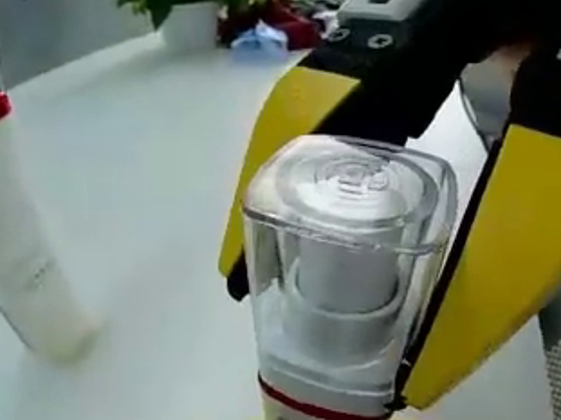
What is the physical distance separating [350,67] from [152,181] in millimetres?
265

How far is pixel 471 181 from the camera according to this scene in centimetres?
30.2

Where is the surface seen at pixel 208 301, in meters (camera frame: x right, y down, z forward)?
(-0.039, 0.048, 0.196)

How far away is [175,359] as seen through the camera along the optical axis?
16.5 cm

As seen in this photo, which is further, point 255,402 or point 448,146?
point 448,146

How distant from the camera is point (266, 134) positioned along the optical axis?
0.080 metres

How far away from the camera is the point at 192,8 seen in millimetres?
752

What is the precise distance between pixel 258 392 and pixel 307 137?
0.396 feet

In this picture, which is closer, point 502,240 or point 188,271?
point 502,240

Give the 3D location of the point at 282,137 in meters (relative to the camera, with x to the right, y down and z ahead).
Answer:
(0.000, -0.015, 0.077)

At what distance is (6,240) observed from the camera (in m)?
0.122

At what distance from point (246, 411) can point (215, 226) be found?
0.136m

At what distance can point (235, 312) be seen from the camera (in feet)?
0.620

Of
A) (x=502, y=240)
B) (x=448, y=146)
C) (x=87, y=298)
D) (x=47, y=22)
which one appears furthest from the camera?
(x=47, y=22)

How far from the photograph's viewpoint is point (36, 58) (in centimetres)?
238.4

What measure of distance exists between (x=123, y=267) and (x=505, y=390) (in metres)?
0.222

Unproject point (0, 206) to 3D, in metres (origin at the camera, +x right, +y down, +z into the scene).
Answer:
(-0.107, -0.006, 0.117)

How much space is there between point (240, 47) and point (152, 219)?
0.540 meters

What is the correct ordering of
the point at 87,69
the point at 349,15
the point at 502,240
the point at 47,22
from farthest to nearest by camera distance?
the point at 47,22
the point at 87,69
the point at 349,15
the point at 502,240

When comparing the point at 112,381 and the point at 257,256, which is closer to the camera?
the point at 257,256

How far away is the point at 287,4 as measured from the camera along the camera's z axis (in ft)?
2.831

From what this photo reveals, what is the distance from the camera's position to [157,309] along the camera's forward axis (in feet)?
0.629

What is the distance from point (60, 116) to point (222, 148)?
0.349 m
